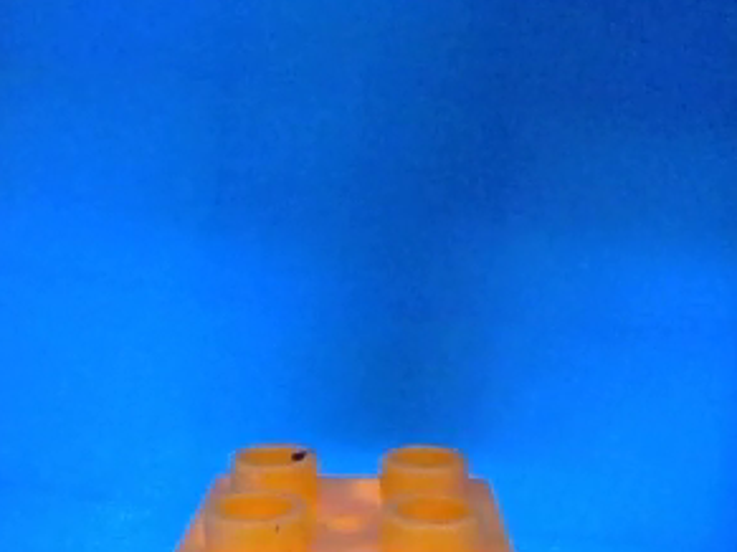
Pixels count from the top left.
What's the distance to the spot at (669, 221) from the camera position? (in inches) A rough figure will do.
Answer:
6 in
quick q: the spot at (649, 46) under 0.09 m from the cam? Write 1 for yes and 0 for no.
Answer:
0
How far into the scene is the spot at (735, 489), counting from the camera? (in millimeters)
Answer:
152 mm
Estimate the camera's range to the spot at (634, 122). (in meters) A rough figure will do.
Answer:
0.15 m
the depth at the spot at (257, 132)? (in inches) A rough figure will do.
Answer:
6 in
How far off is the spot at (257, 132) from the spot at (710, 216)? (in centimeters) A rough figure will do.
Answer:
7 cm
